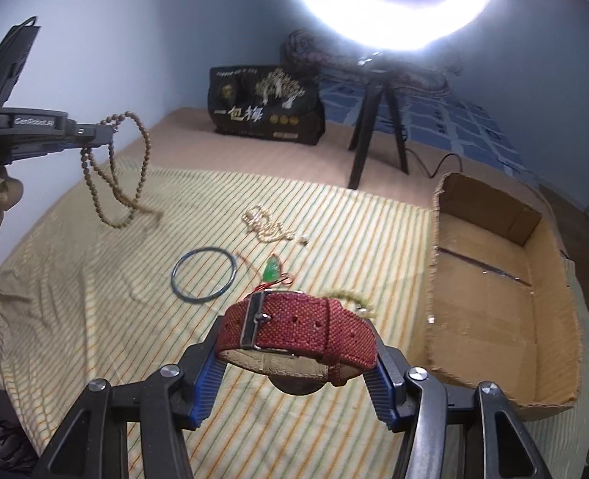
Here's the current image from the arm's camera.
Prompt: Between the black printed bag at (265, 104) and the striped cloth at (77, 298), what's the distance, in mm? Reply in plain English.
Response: The 3D distance between the black printed bag at (265, 104) and the striped cloth at (77, 298) comes to 438 millimeters.

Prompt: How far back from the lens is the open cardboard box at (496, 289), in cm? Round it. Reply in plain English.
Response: The distance from the camera to the open cardboard box at (496, 289) is 22 centimeters.

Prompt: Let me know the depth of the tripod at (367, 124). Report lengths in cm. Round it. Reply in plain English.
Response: In this image, the depth of the tripod at (367, 124) is roughly 33 centimeters.

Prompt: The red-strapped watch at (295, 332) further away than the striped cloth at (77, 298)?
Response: No.

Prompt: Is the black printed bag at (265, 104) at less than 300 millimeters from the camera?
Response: No.

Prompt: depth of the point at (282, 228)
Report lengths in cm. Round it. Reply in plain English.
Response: From the lens, the point at (282, 228) is about 30 centimeters away.

